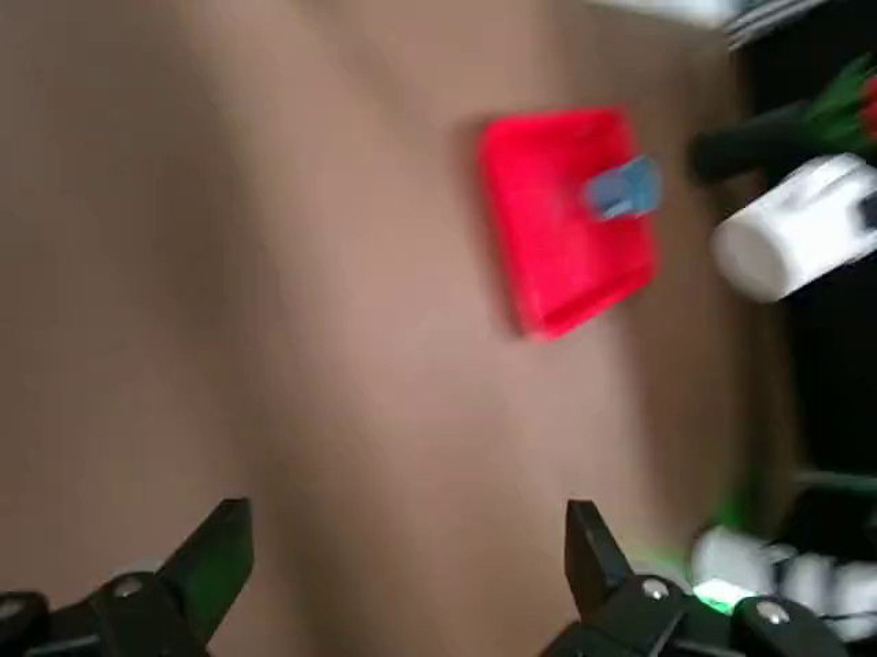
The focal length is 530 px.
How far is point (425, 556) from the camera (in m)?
0.52
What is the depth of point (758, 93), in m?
1.27
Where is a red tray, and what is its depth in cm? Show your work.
Pixel: (577, 263)
Endpoints: (549, 115), (594, 315)
Size in pixels = sqrt((594 - 549)^2 + (315 - 115)^2) = 205 px
Actual size: about 26.3 cm
Depth = focal length * actual size / size in pixels = 530 * 26.3 / 205 = 68.0 cm
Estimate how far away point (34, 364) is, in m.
0.32
